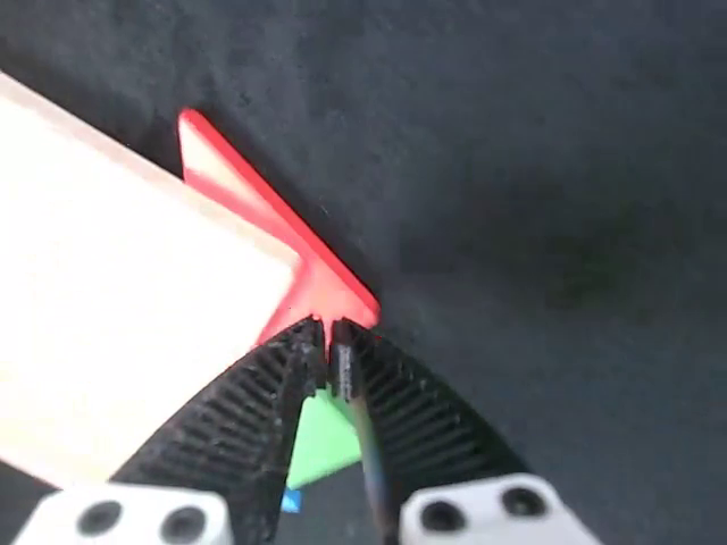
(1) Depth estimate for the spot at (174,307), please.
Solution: I'd estimate 5.6 inches.
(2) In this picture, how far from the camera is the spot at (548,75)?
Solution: The spot at (548,75) sits about 4.6 inches away.
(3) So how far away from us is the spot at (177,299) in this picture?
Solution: Somewhere near 5.5 inches.
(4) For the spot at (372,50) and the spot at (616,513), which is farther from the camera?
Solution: The spot at (616,513) is farther.
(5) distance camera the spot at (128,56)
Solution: Close to 4.6 inches.
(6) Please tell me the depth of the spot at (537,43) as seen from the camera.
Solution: The depth is 4.4 inches.
